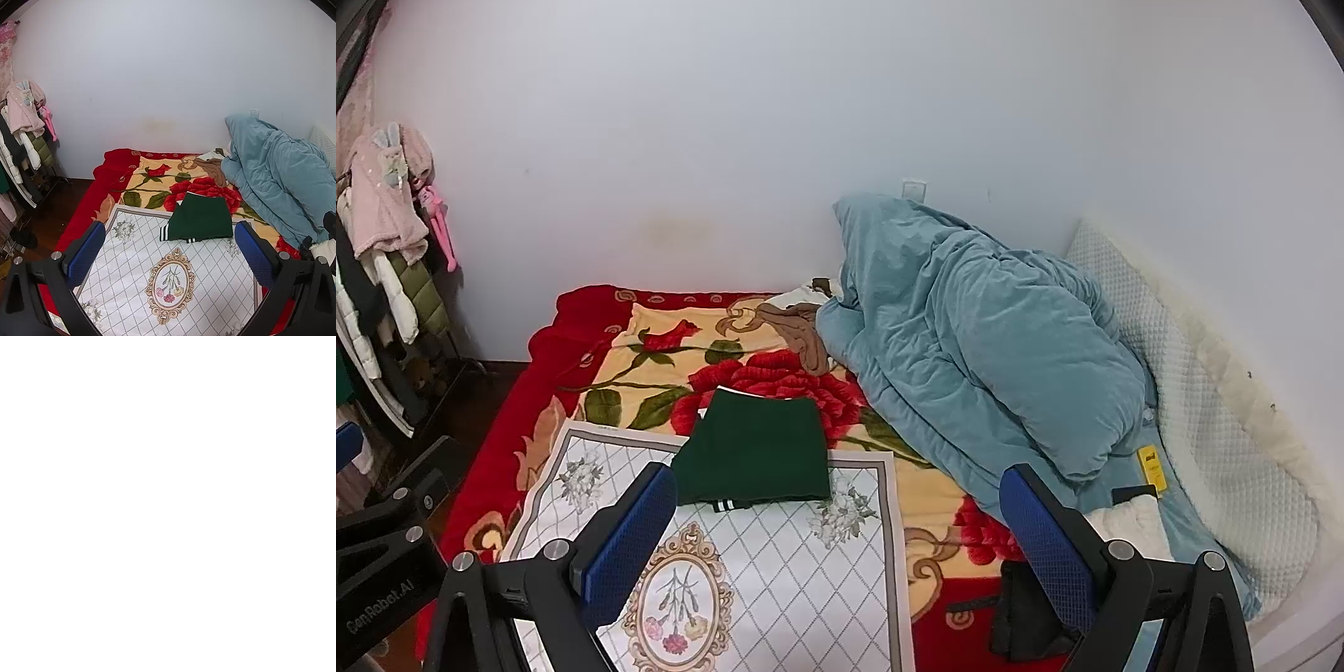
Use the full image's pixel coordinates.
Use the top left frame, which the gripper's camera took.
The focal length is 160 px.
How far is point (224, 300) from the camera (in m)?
0.488
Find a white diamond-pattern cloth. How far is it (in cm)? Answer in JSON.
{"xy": [168, 271], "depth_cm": 62.1}
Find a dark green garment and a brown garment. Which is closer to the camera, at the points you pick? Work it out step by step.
Dark green garment: pixel (200, 218), depth ≈ 82.0 cm
Brown garment: pixel (213, 168), depth ≈ 117.2 cm
Comparison: 82.0 < 117.2
Answer: dark green garment
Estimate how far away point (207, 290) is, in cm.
53.9
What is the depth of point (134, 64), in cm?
99.7
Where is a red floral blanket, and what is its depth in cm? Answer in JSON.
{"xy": [157, 181], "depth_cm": 112.7}
